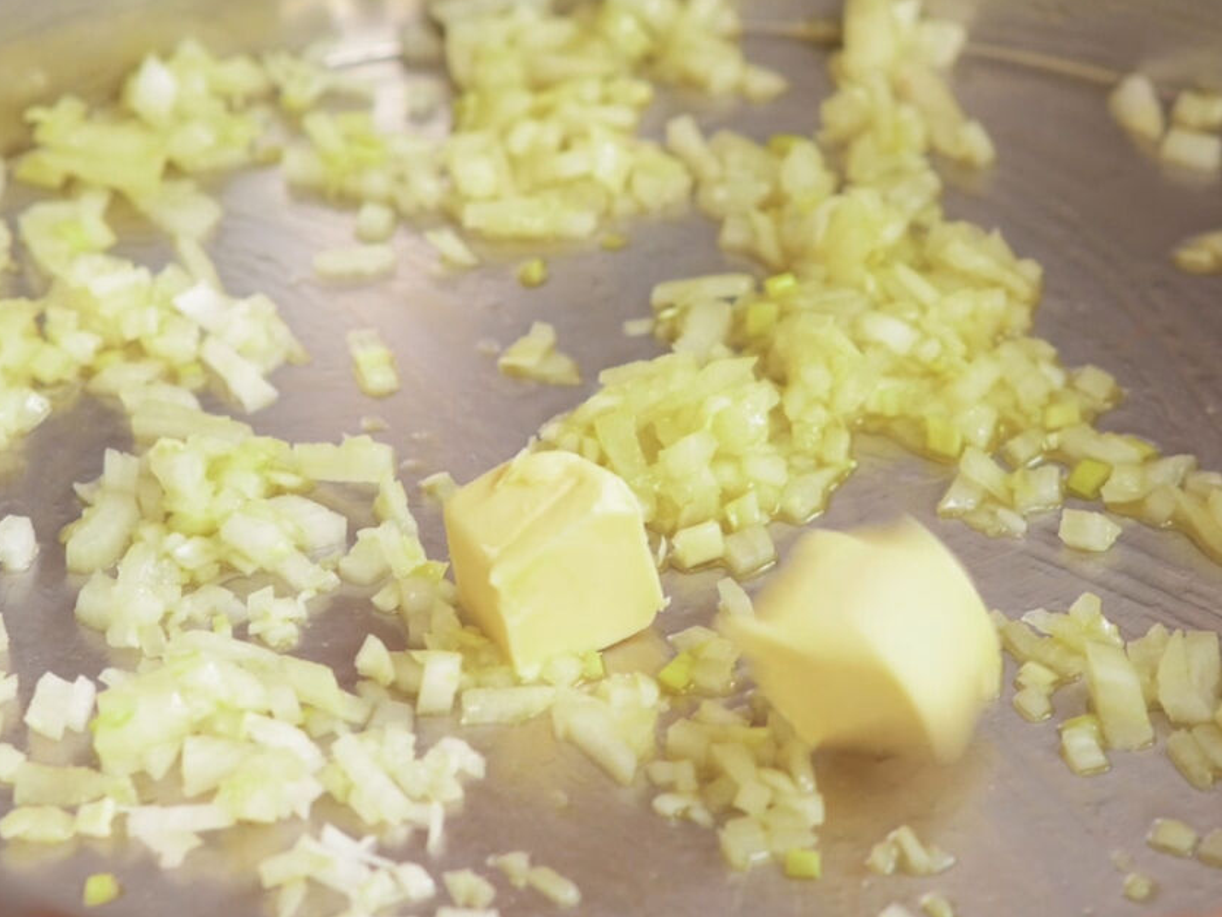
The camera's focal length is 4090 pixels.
true width of the pale yellow butter chunk near (873,642) (mm):
29
